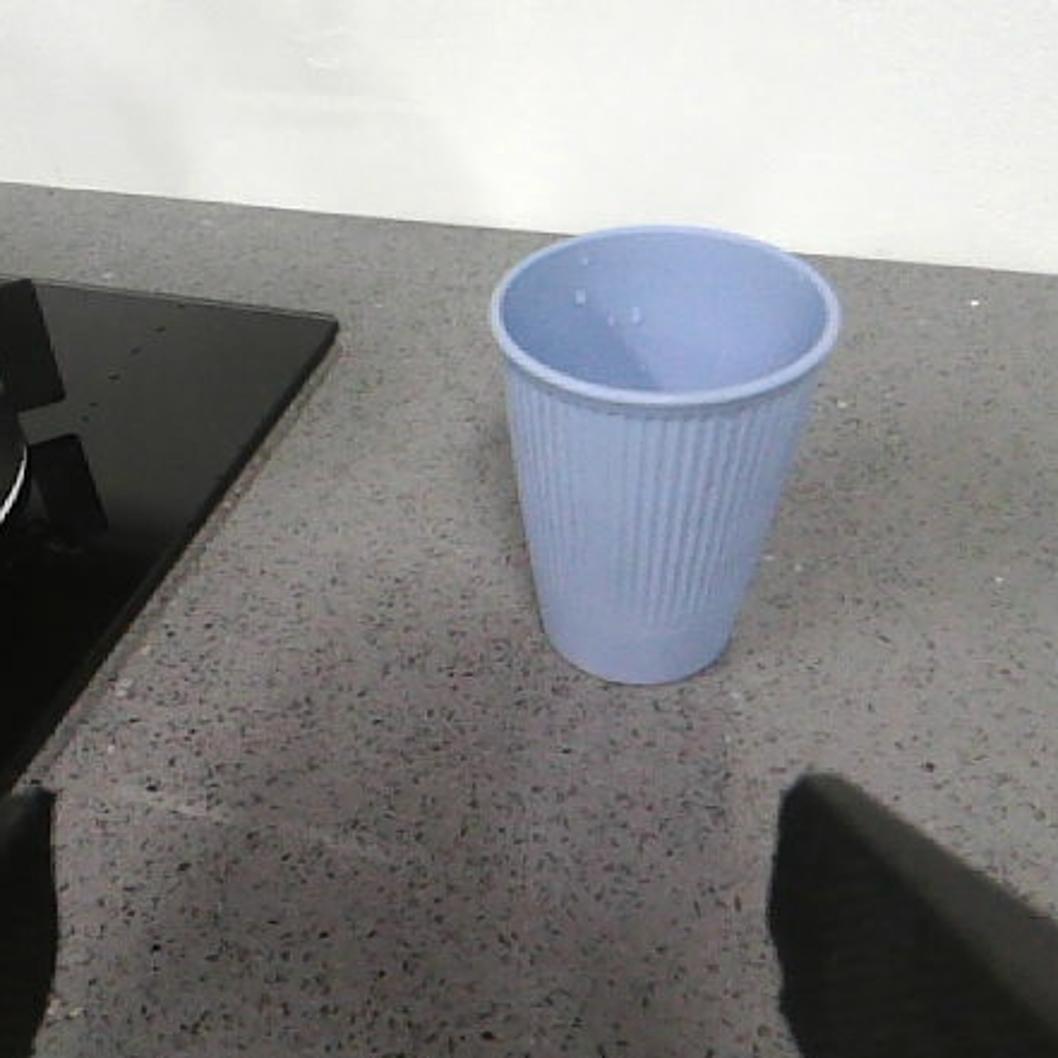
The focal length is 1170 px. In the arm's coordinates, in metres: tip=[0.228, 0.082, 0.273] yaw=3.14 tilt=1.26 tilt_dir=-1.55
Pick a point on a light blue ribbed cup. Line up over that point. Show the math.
Light blue ribbed cup: at (668, 349)
Spot straight below the gripper: below the picture
Error right in the picture ≈ 0.066 m
Error up in the picture ≈ 0.212 m
Picture right, in the arm's axes = (cos(yaw), sin(yaw)) = (cos(3.14), sin(3.14)) = (-1.000, 0.002)
Picture up, in the arm's axes = (-sin(yaw), cos(yaw)) = (-0.002, -1.000)
Move = error right * picture right + error up * picture up = 0.066 * (-1.000, 0.002) + 0.212 * (-0.002, -1.000) = (-0.066, -0.212) m
Goal = tip + move = (0.228, 0.082) + (-0.066, -0.212) = (0.162, -0.130) m
Distance to move = sqrt((-0.066)^2 + (-0.212)^2) = 0.222 m
Lined up already (within 0.02 m)? 0.222 >= 0.02, so no
